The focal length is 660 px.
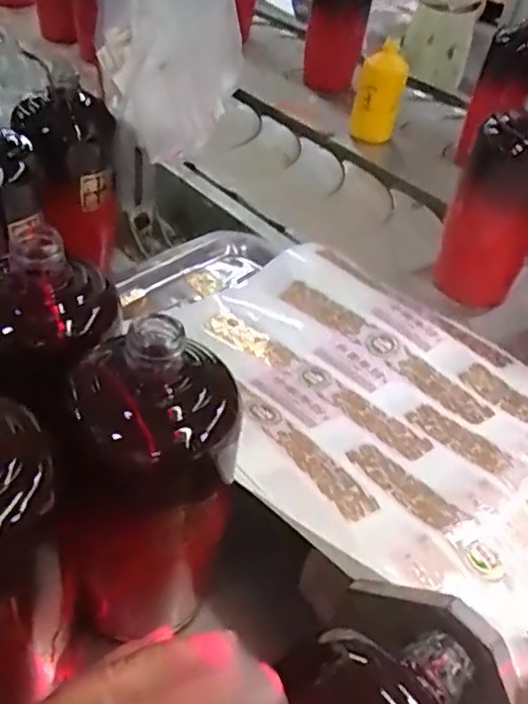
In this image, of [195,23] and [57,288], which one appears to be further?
[195,23]

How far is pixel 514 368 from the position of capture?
1.671 feet

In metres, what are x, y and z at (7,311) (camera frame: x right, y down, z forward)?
(-0.125, -0.020, 0.315)

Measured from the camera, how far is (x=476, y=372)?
498 millimetres

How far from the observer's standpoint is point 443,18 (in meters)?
1.01

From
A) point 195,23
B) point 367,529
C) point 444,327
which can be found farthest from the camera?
point 444,327

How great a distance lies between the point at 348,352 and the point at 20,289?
0.26 m

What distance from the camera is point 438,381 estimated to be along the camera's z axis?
19.27 inches

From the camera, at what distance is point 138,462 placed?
0.28 metres

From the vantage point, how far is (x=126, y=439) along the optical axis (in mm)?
278

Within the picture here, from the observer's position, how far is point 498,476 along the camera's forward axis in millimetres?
419

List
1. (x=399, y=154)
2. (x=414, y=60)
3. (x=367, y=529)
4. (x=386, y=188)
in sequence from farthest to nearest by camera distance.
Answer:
1. (x=414, y=60)
2. (x=399, y=154)
3. (x=386, y=188)
4. (x=367, y=529)

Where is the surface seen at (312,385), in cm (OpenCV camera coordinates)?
(3.4, 2.4, 47.1)

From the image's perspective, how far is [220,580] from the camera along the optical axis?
0.38 m

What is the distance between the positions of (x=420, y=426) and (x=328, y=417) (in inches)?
2.49

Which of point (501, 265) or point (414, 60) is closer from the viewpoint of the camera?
point (501, 265)

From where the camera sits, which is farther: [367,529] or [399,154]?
[399,154]

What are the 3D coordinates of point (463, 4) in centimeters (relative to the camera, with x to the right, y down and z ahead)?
(30.6, -53.2, 100.5)

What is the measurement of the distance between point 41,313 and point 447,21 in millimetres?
939

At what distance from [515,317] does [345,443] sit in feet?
0.93

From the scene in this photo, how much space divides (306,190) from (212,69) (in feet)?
0.91

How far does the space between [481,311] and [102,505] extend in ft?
1.48

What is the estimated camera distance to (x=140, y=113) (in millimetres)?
487
